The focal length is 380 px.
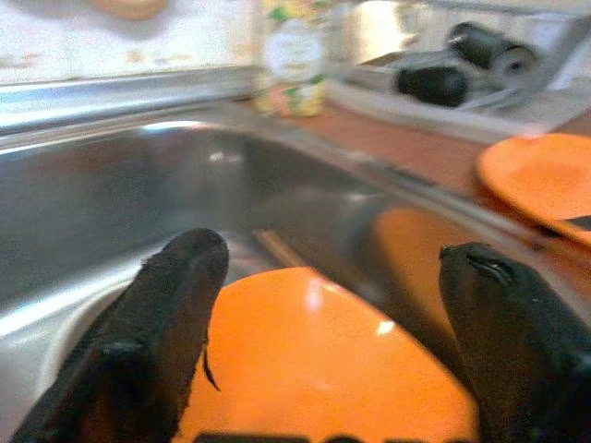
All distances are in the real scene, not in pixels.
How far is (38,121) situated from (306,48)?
0.255 meters

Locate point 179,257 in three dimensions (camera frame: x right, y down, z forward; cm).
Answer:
(-2.5, 0.7, 7.9)

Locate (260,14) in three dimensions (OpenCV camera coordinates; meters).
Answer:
(-0.036, -0.205, 0.356)

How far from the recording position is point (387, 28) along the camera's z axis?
0.467 metres

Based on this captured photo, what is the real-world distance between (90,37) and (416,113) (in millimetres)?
335

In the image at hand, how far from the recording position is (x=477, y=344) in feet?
0.260

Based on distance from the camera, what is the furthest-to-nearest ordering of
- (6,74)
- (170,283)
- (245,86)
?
(245,86) > (6,74) > (170,283)

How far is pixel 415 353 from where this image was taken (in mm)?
270

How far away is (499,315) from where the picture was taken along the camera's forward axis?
0.073m

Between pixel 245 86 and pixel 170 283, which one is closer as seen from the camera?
pixel 170 283

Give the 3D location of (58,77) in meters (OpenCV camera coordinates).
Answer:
(-0.226, -0.140, 0.347)

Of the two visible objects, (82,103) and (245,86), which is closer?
(82,103)

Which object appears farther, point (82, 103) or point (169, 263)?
point (82, 103)

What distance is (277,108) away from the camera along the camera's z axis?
40.2 centimetres

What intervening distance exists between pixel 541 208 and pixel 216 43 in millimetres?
386

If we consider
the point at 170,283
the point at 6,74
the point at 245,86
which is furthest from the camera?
the point at 245,86

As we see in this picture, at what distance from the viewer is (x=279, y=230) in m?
0.383

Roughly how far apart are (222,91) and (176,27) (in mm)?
82

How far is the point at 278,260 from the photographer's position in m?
0.393

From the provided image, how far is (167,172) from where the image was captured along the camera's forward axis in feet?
1.173

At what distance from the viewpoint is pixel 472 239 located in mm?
244

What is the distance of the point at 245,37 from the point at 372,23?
6.44 inches

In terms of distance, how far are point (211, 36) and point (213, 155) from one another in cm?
17.3
